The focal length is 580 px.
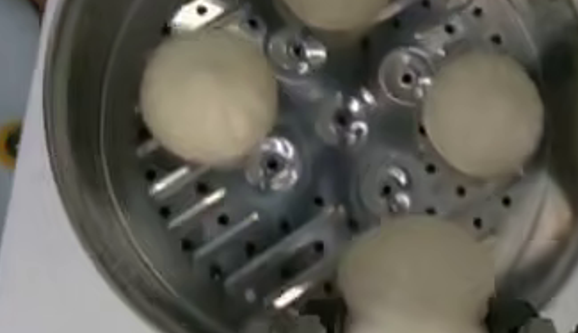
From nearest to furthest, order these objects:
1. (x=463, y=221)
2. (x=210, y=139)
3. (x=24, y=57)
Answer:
(x=210, y=139) < (x=463, y=221) < (x=24, y=57)

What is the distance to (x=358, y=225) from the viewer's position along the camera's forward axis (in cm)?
35.6

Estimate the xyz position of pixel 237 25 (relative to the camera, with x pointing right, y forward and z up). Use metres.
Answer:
(-0.030, 0.370, 0.087)

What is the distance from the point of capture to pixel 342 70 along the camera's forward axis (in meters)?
0.37

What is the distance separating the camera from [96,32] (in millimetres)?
333

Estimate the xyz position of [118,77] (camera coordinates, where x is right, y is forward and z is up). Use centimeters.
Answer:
(-9.7, 36.2, 5.2)

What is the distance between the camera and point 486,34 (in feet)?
1.22

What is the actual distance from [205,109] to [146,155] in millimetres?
60

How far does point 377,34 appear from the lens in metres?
0.37

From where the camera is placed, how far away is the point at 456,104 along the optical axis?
32.9cm

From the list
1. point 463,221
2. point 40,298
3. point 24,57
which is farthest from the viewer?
point 24,57

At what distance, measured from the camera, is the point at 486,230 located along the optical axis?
1.167ft

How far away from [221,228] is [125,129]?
80mm

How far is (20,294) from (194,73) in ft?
0.91

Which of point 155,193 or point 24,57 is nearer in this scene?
point 155,193

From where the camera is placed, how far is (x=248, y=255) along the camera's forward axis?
352mm

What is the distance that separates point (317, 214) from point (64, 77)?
15.3cm

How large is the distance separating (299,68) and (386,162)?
0.08m

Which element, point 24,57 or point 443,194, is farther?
point 24,57

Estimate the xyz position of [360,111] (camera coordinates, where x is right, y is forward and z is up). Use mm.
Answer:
(45, 364, 34)

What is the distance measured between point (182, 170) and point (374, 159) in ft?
0.38

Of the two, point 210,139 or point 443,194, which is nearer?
point 210,139

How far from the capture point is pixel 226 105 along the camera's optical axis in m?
0.32
